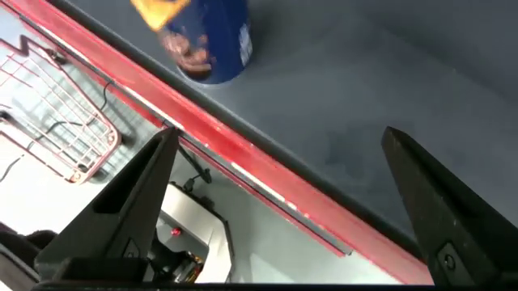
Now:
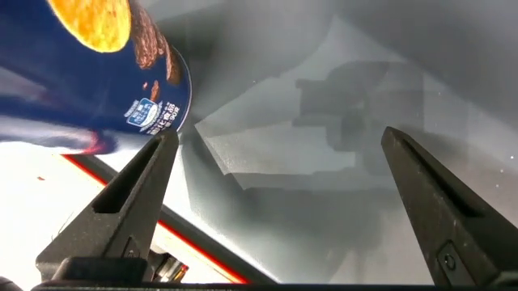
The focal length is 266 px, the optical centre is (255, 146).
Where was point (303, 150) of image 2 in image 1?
[316, 79]
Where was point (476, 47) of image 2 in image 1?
[430, 19]
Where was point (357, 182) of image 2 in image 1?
[351, 99]
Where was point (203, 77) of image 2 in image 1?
[252, 36]
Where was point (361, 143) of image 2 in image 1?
[353, 75]
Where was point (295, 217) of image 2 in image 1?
[310, 119]
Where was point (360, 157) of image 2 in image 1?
[353, 84]
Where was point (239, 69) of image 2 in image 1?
[275, 31]
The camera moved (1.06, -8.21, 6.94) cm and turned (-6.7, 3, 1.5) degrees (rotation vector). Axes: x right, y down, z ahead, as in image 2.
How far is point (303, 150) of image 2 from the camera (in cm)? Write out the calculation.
Match in image 1: (316, 79)
Lens distortion: small
Without the rotation = (316, 79) rotated by (6.7, -3, -1.5) degrees = (301, 44)
Disparity in y = 44 - 150 = -106 px
Pixels from centre = 44 - 146 = -102 px
Depth = (focal length * move down - pixels from centre * move ahead) / disparity = (266 * (-8.21) - (-102) * 6.94) / (-106) = (-2183.86 - (-707.88)) / (-106) = -1475.98 / (-106) = 13.9 cm
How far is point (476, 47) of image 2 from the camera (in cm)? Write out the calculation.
Match in image 1: (430, 19)
Lens distortion: small
Without the rotation = (430, 19) rotated by (6.7, -3, -1.5) degrees = (417, -21)
Disparity in y = -21 - 47 = -68 px
Pixels from centre = -21 - 146 = -167 px
Depth = (focal length * move down - pixels from centre * move ahead) / disparity = (266 * (-8.21) - (-167) * 6.94) / (-68) = (-2183.86 - (-1158.98)) / (-68) = -1024.88 / (-68) = 15.1 cm
